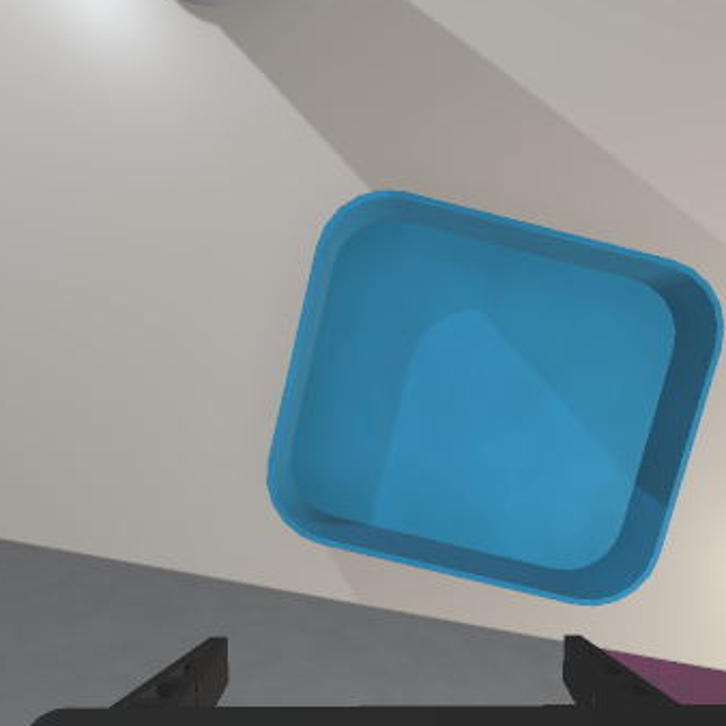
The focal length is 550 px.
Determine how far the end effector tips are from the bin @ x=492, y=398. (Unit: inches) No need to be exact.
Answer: 10 inches
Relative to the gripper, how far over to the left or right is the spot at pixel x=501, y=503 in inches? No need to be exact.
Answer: 3 inches right
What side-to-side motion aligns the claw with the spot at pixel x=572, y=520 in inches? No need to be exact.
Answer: 5 inches right
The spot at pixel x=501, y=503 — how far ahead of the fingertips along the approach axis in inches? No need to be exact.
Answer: 9 inches
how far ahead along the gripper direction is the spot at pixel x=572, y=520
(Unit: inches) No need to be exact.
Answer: 9 inches
